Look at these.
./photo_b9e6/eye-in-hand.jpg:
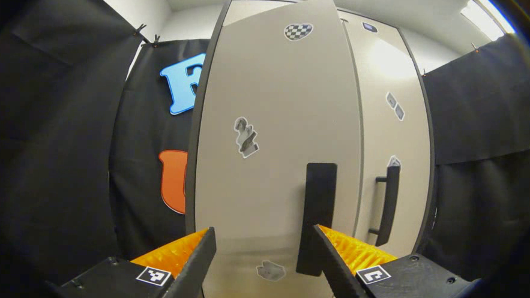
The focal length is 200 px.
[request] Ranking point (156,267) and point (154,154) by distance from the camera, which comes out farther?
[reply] I'd go with point (154,154).
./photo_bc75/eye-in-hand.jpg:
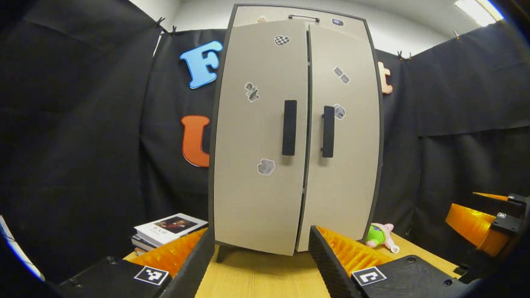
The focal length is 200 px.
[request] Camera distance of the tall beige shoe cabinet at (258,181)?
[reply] The tall beige shoe cabinet at (258,181) sits about 17.8in away.
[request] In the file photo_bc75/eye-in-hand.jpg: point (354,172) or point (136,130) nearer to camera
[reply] That's point (354,172).
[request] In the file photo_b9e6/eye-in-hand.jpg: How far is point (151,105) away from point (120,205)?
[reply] I'd say 21.1in.
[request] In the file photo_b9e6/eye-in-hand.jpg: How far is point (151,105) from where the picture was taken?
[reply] About 29.3in.
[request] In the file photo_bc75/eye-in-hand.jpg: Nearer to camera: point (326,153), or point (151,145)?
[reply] Point (326,153) is closer.
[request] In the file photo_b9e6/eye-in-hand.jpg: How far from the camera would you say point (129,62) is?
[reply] About 26.1in.
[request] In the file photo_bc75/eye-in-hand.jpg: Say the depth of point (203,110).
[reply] 38.8in.
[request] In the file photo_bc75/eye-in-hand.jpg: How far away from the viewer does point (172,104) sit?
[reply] About 37.2in from the camera.
